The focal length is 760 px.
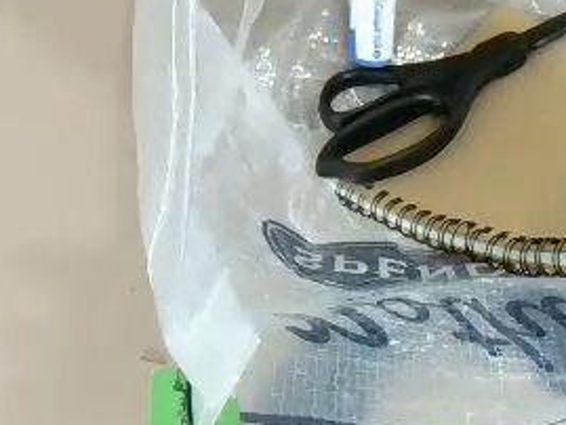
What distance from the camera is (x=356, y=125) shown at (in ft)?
1.146

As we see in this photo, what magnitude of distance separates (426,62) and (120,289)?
18.8 centimetres

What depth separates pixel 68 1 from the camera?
0.364 meters

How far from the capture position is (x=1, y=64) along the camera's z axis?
1.192 ft

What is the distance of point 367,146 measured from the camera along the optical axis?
353mm

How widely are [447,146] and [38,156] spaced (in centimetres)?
19.9

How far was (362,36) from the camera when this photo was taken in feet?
1.138

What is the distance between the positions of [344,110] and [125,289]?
140 mm

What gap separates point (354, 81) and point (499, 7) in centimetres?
9.0

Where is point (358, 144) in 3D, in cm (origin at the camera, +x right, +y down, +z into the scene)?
(3.5, -3.2, 35.2)

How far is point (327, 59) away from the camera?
366mm

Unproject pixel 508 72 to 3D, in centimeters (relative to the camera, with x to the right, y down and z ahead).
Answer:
(10.9, -6.7, 35.4)

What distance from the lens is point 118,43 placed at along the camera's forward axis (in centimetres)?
36.7

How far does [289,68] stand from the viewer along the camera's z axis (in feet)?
1.198

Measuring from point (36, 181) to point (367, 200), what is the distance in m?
0.165

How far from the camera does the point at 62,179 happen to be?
1.217 feet

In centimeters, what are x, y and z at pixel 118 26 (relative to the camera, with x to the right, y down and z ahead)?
(-8.1, -9.3, 36.7)
